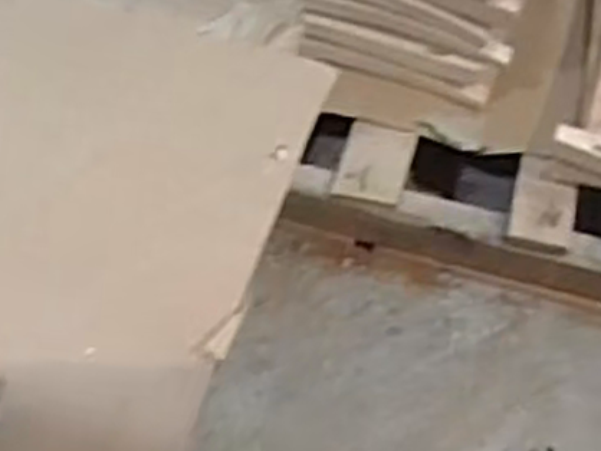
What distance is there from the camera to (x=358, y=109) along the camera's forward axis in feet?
5.29

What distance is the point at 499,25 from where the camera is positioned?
5.013 feet

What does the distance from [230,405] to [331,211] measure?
0.978ft

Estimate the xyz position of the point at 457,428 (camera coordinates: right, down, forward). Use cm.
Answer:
(20.3, 26.1, 145.4)

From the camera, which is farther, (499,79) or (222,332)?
(499,79)

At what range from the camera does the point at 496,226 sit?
151.3 centimetres

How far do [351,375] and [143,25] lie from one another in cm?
77.1

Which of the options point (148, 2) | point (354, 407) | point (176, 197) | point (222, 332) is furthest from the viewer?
point (354, 407)

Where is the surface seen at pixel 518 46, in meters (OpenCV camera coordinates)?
(0.304, -0.250, 1.551)

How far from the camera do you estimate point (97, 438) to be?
650mm

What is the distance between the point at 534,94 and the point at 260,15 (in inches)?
31.88

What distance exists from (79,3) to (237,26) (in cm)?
11.7

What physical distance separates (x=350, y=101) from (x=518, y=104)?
0.24 metres

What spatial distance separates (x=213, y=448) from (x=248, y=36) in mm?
703

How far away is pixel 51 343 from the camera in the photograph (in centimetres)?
73.1

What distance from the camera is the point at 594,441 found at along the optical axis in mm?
1418

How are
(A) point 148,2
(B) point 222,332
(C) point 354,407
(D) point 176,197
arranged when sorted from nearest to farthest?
(B) point 222,332 < (D) point 176,197 < (A) point 148,2 < (C) point 354,407

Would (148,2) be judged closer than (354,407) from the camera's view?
Yes

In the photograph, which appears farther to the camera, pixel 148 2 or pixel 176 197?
pixel 148 2

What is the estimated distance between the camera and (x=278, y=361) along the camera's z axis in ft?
4.88

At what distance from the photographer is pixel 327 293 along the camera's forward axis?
1588 millimetres

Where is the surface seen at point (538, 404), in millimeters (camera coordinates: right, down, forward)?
(311, 234, 1467)

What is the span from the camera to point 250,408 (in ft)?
4.74
